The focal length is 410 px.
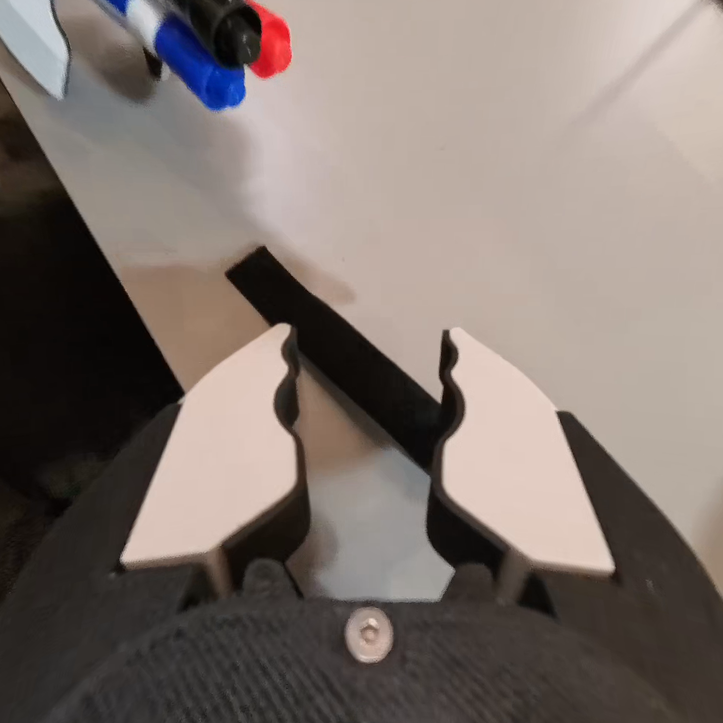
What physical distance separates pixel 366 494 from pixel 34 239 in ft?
0.794

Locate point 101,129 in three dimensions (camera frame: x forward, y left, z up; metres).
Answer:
(0.181, 0.114, 0.103)

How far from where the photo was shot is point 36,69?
0.496 ft

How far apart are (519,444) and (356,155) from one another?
17.2cm

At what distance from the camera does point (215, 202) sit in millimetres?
181

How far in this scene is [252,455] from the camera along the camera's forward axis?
8.1 centimetres

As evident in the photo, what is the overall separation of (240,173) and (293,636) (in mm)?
188

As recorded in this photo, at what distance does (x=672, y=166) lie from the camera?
0.240 metres

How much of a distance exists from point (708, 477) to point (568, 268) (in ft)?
0.384

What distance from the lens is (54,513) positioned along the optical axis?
226 millimetres

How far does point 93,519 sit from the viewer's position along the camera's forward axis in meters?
0.069

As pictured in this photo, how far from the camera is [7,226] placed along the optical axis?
23.9 cm

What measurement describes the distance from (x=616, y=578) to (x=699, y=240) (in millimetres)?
249

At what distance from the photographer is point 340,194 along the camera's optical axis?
0.634 ft

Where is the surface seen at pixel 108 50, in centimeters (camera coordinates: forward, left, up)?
(19.2, 11.9, 14.8)

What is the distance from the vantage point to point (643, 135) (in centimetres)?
24.3

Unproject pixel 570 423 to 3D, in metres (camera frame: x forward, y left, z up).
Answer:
(0.089, -0.047, -0.013)

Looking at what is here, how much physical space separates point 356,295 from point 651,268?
6.44 inches
